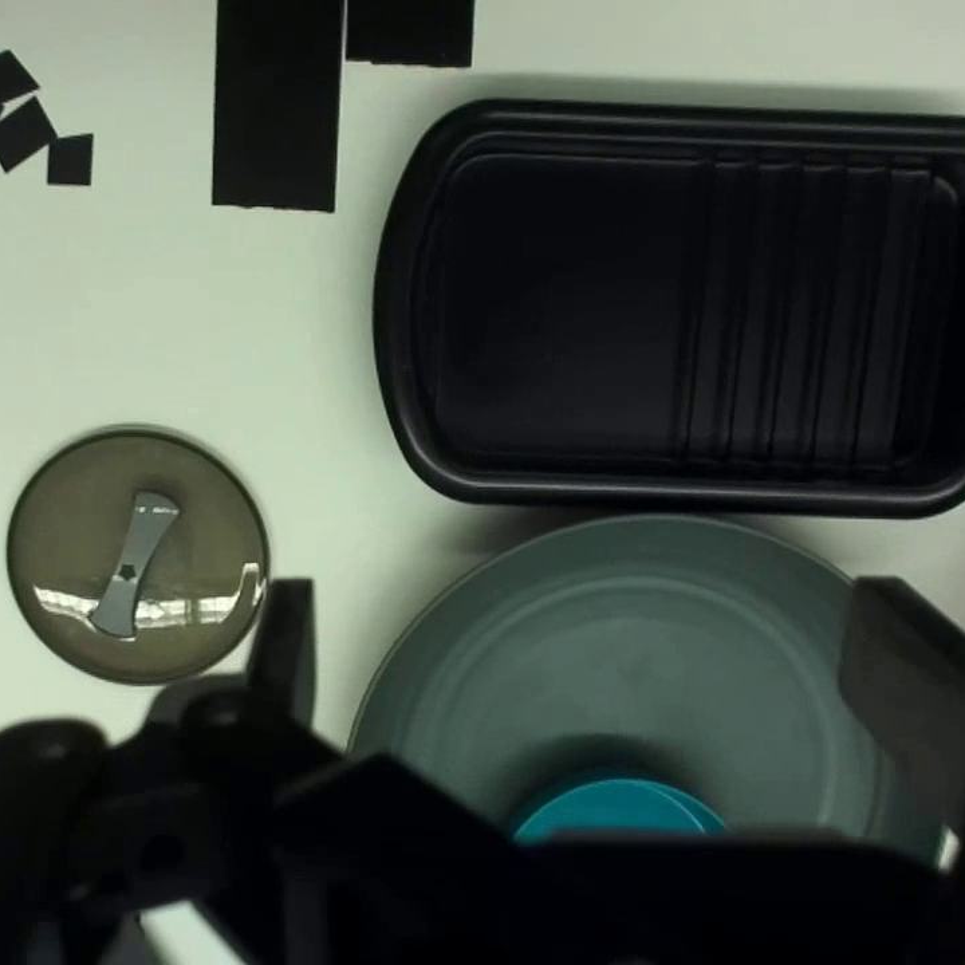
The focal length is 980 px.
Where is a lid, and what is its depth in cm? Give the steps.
Position in the image: (140, 540)
Edge pixels: (8, 556), (267, 556)
Apparent size = 267 - 8 = 259 px
Real size: about 11.1 cm
Distance from the camera = focal length * real size / apparent size = 980 * 11.1 / 259 = 42.0 cm
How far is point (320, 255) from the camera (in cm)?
39.9
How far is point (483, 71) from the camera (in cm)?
38.5
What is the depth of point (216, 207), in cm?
39.6
